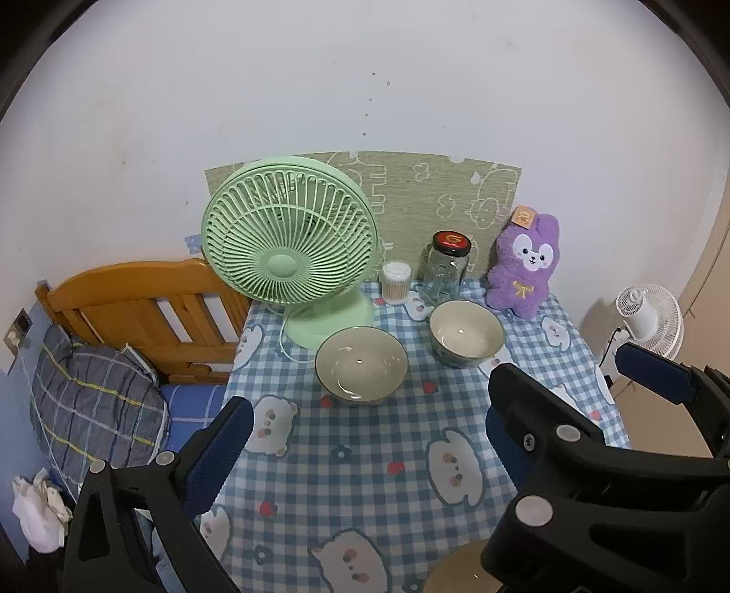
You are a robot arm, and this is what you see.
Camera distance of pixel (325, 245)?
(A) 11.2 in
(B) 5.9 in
(A)
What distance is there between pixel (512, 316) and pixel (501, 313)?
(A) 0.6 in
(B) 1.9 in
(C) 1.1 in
(C)
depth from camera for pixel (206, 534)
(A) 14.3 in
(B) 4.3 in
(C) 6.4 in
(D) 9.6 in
(D)
